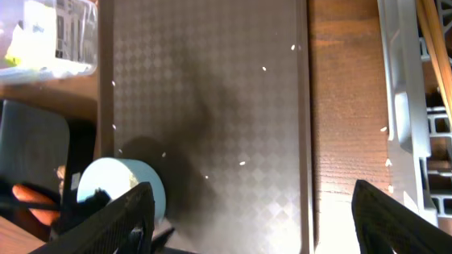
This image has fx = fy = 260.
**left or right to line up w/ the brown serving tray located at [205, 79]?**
left

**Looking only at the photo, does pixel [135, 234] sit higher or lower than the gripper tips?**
lower

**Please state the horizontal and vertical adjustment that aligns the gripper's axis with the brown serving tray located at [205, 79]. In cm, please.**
6.3 cm left; 3.1 cm down

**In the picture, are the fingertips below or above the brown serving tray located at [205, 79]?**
below

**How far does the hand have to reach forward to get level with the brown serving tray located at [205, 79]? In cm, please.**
approximately 23.4 cm

